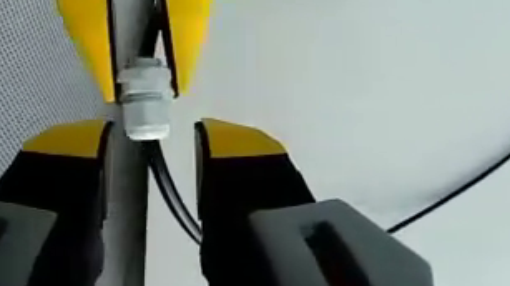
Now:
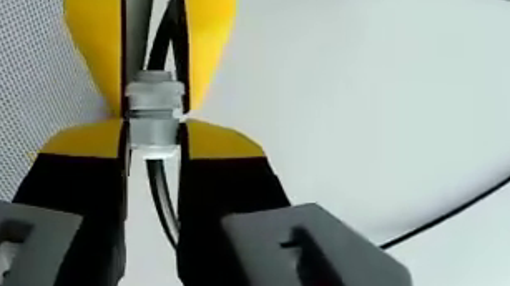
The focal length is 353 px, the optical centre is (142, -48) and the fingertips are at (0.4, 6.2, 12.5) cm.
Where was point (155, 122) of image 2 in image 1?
[146, 104]
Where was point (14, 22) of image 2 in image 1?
[24, 38]
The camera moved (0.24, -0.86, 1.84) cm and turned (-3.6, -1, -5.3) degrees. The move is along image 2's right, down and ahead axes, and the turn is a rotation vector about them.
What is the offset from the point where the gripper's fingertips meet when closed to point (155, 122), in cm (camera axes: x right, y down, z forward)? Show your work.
Same point in image 1: (146, 104)
Lens distortion: too large to triangulate
Depth ≈ 10.6 cm
Right of the camera ≈ 0.4 cm
Down from the camera ≈ 5.6 cm
From the fingertips = (right, down, depth) - fingertips = (0.4, 5.6, 10.6) - (0.4, 6.2, 12.5) = (0.0, -0.6, -1.9) cm
Between the fingers? yes
